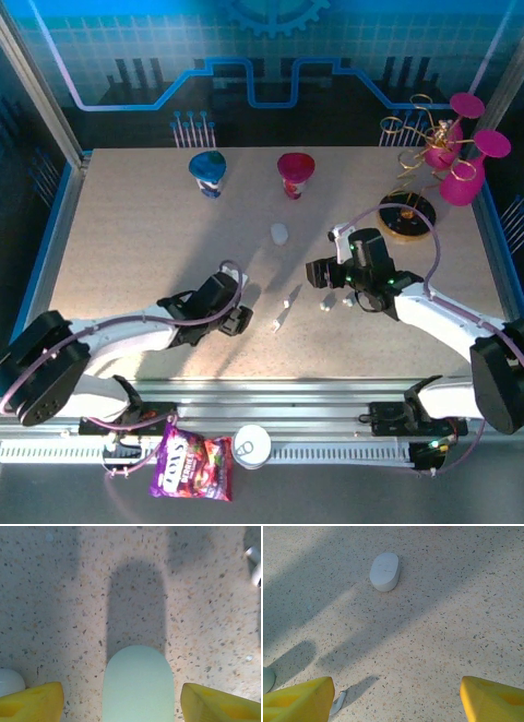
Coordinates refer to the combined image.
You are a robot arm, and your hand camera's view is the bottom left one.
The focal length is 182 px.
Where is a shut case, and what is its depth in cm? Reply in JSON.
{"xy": [137, 701], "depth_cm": 10.0}
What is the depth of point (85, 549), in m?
0.14
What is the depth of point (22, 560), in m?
0.14
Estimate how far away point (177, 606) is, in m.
0.13
